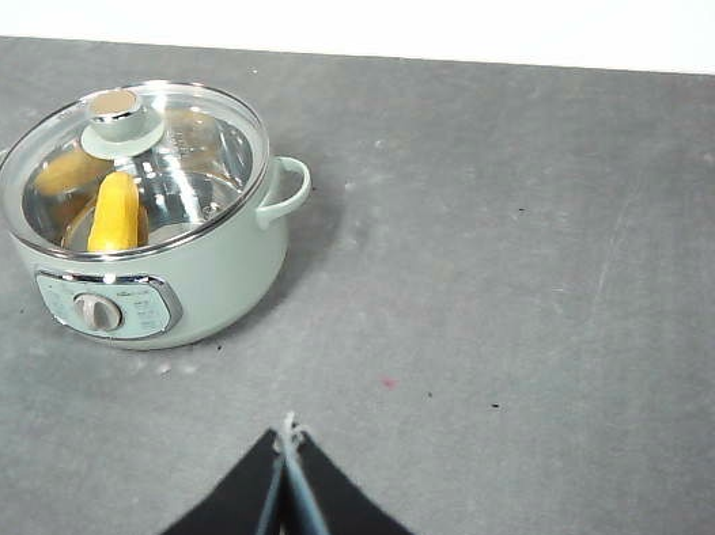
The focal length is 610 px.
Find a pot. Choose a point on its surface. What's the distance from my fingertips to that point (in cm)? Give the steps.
Where the fingertips would meet: at (295, 471), depth: about 12.3 cm
Pot: at (212, 287), depth: about 50.9 cm
Forward = object depth - fingertip depth = 50.9 - 12.3 = 38.6 cm
Right of the fingertips: about -6.6 cm
Down from the fingertips: about -6.0 cm
Straight-line distance = sqrt(forward^2 + right^2 + down^2) = sqrt(38.6^2 + (-6.6)^2 + (-6.0)^2) = 39.6 cm
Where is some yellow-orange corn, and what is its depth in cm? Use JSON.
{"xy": [117, 213], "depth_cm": 56.3}
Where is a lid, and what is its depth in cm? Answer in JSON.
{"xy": [186, 155], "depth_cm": 59.5}
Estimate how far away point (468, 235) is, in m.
0.62
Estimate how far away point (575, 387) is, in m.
0.51
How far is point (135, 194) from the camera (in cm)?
58.5
